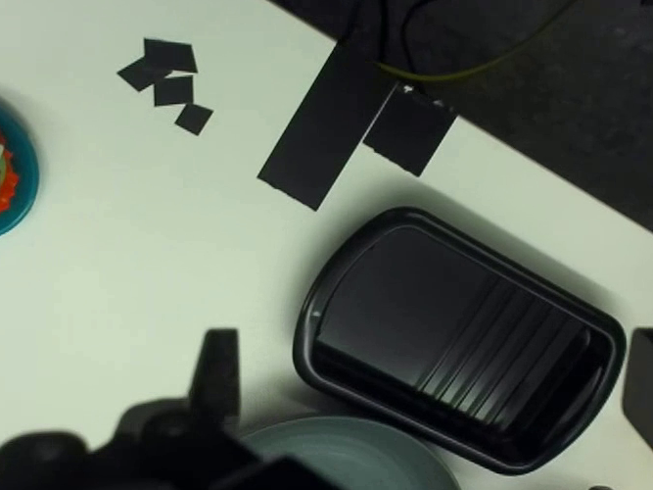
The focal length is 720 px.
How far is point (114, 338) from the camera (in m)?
0.54
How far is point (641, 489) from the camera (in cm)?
63.1
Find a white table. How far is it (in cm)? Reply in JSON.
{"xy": [102, 298], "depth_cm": 52.4}
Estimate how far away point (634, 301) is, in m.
0.56
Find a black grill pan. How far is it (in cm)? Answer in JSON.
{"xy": [415, 318], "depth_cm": 54.6}
